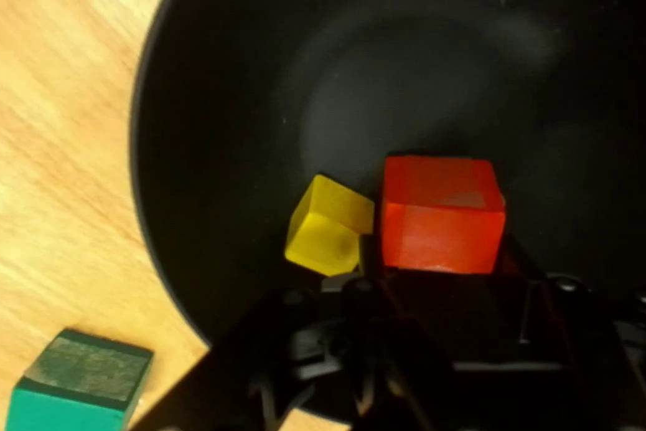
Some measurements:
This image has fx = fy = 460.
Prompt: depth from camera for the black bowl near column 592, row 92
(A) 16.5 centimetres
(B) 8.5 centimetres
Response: (A) 16.5 centimetres

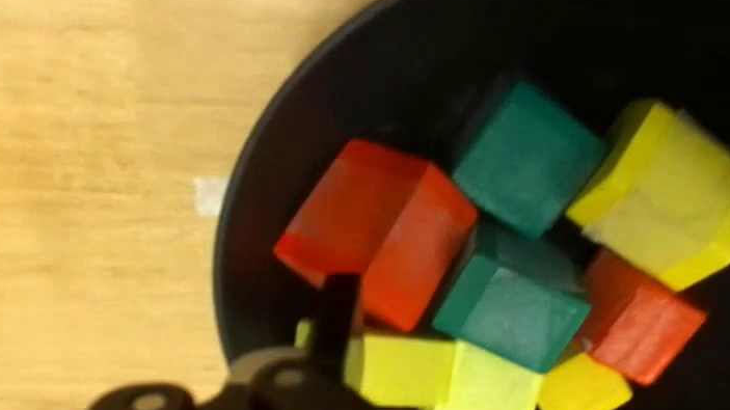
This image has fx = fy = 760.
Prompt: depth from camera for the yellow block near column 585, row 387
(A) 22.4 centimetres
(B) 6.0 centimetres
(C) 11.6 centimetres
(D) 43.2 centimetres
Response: (A) 22.4 centimetres

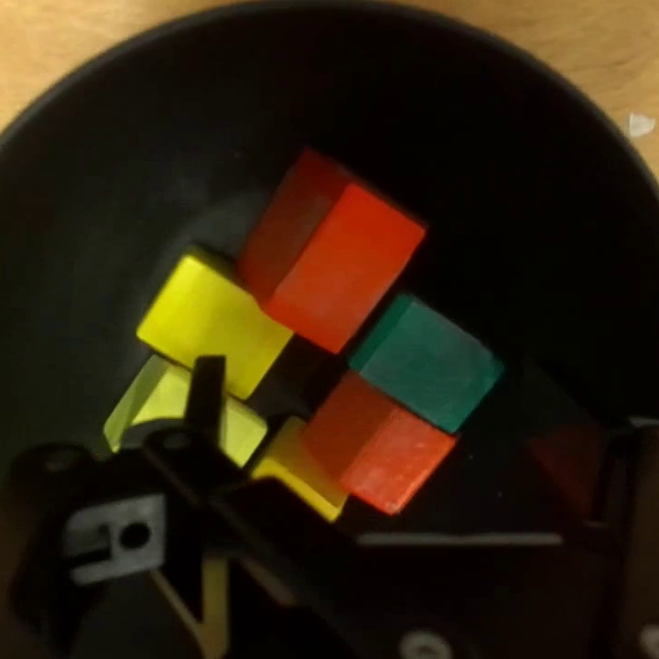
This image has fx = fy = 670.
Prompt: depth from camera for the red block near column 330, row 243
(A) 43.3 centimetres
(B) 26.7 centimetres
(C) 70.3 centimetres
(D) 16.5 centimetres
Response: (D) 16.5 centimetres

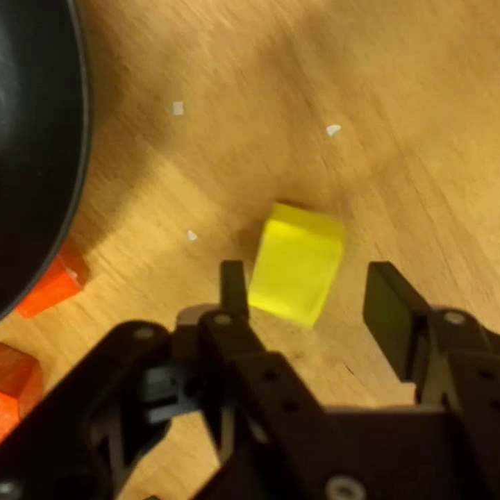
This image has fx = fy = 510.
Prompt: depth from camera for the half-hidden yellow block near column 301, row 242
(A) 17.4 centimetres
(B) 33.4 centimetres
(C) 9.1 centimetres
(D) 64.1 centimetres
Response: (A) 17.4 centimetres

